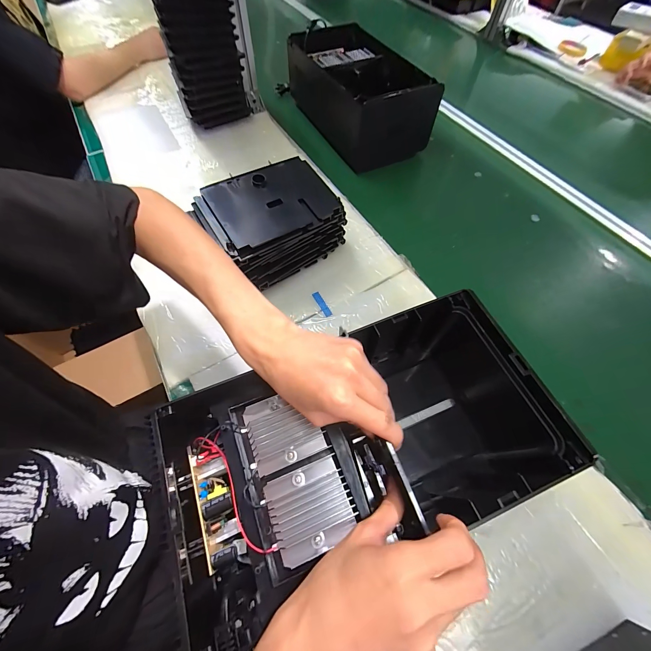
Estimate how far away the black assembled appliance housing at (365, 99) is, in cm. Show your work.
Edge pixels: (289, 90), (444, 90)
Actual span ≈ 35.9 cm
Span in the image = 444 − 289 = 155 px
Focal length ≈ 290 px
Depth = focal length × actual span ÷ span in the image = 290 × 35.9 ÷ 155 = 67.2 cm
